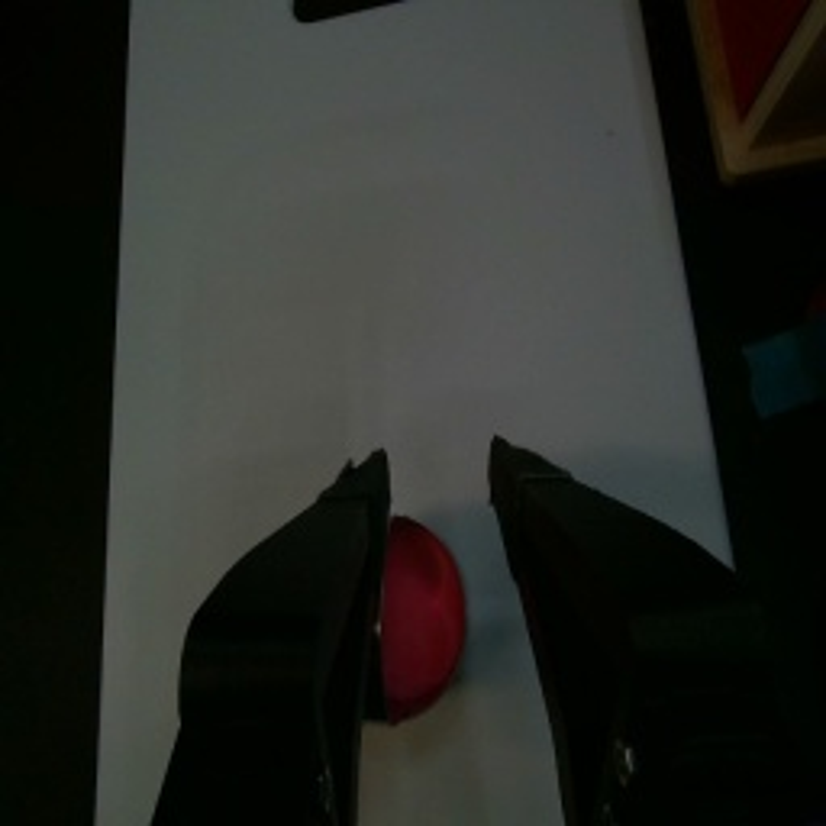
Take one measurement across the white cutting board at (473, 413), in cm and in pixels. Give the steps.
Actual size: about 27.5 cm
Edge pixels: (114, 413), (708, 413)
Size in the image = 708 - 114 = 594 px
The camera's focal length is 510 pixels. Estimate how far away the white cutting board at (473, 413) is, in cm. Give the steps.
Depth = focal length * actual size / size in the image = 510 * 27.5 / 594 = 23.6 cm
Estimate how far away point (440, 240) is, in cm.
24.0
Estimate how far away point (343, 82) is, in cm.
26.1
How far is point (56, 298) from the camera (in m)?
0.263
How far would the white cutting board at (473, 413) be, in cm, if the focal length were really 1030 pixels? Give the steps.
Depth = focal length * actual size / size in the image = 1030 * 27.5 / 594 = 47.7 cm
